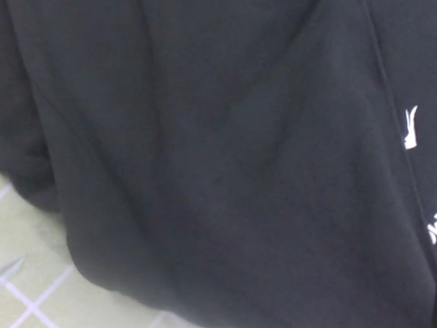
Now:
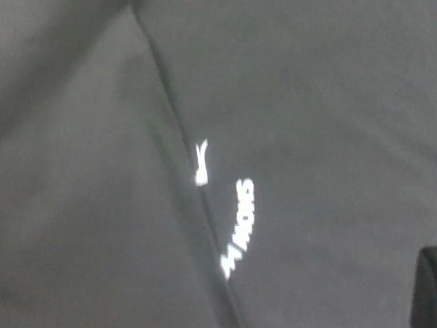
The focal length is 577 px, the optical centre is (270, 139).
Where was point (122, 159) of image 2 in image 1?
[339, 121]
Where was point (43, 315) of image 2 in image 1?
[269, 267]
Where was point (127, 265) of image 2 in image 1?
[343, 224]
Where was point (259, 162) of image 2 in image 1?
out of view
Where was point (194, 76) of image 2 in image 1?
[408, 38]
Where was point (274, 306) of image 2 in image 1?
out of view
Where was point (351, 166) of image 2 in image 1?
out of view
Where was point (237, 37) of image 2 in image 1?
out of view
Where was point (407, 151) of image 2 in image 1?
out of view
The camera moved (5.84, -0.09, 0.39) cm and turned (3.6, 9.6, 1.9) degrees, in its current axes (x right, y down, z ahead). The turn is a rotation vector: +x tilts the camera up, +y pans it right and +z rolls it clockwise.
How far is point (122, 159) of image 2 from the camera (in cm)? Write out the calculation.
Match in image 1: (339, 121)
Lens distortion: small
Without the rotation = (339, 121) rotated by (-3.6, -9.6, -1.9) degrees = (242, 157)
Shift in x = 242 - 122 = 120 px
Pixels from centre = 242 - 270 = -28 px
Depth = (focal length · move right - pixels from centre · move ahead) / shift = (577 · 5.84 - (-28) · 0.39) / 120 = (3369.68 - (-10.92)) / 120 = 3380.6 / 120 = 28.2 cm
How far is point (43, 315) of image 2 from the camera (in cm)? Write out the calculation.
Match in image 1: (269, 267)
Lens distortion: small
Without the rotation = (269, 267) rotated by (-3.6, -9.6, -1.9) degrees = (176, 309)
Shift in x = 176 - 43 = 133 px
Pixels from centre = 176 - 270 = -94 px
Depth = (focal length · move right - pixels from centre · move ahead) / shift = (577 · 5.84 - (-94) · 0.39) / 133 = (3369.68 - (-36.66)) / 133 = 3406.34 / 133 = 25.6 cm
